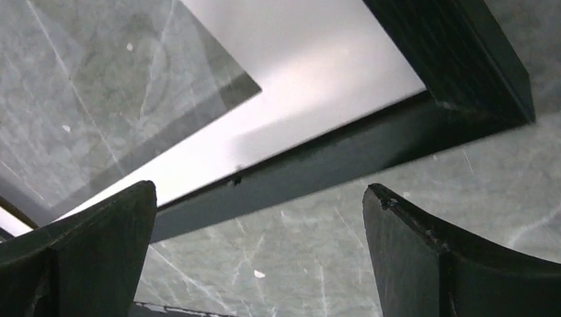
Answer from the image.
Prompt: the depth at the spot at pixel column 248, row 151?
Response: Approx. 16.5 centimetres

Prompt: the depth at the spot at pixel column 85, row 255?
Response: Approx. 9.4 centimetres

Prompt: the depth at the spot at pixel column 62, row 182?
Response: Approx. 29.8 centimetres

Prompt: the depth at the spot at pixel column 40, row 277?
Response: Approx. 7.7 centimetres

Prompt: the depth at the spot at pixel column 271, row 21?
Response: Approx. 12.1 centimetres

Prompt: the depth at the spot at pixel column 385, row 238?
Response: Approx. 12.0 centimetres

